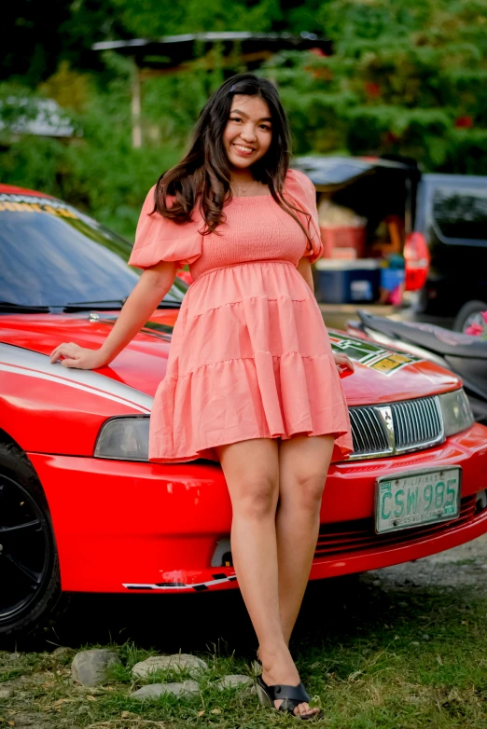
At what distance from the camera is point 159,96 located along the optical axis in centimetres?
1520

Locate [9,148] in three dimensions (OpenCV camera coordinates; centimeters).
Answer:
(-342, -316, 1470)

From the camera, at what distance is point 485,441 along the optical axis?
3.69 m

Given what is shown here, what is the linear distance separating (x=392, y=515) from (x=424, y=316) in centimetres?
711

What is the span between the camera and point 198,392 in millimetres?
2848

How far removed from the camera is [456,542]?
353 centimetres

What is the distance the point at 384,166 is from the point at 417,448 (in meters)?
8.41

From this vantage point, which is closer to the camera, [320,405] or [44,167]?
[320,405]

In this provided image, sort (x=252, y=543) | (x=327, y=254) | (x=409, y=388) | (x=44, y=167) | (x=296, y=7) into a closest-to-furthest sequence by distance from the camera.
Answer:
1. (x=252, y=543)
2. (x=409, y=388)
3. (x=327, y=254)
4. (x=44, y=167)
5. (x=296, y=7)

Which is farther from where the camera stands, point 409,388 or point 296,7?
point 296,7

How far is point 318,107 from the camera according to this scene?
49.9 ft

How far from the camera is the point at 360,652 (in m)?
3.29

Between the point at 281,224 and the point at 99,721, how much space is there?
150 cm

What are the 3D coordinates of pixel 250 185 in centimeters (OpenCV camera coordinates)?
(2, -55, 305)

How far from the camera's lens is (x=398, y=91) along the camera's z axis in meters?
15.2

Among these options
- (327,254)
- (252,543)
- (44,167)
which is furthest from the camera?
(44,167)

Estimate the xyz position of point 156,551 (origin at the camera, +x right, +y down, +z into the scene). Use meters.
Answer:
(-0.25, 0.54, 2.93)

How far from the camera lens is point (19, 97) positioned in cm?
1466

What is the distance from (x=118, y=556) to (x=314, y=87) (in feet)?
43.7

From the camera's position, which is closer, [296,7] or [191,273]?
[191,273]

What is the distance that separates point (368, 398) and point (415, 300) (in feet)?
23.0

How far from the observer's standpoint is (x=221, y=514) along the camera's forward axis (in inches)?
115

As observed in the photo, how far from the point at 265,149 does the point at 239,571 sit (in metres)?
1.25
